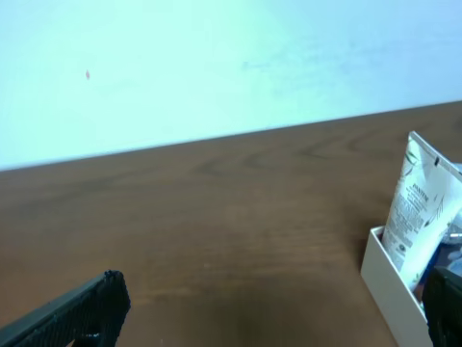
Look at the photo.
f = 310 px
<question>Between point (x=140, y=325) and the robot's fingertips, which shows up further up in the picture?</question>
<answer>In the picture, the robot's fingertips appear further up.</answer>
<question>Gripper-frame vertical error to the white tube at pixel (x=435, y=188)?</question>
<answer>Move 2.0in down.</answer>
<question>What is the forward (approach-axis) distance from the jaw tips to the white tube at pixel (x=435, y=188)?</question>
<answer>About 6.1in along the axis.</answer>
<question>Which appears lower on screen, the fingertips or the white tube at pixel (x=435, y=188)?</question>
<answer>In the picture, the fingertips appear lower than the white tube at pixel (x=435, y=188).</answer>
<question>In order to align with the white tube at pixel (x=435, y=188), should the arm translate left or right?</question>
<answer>Easy: right.</answer>
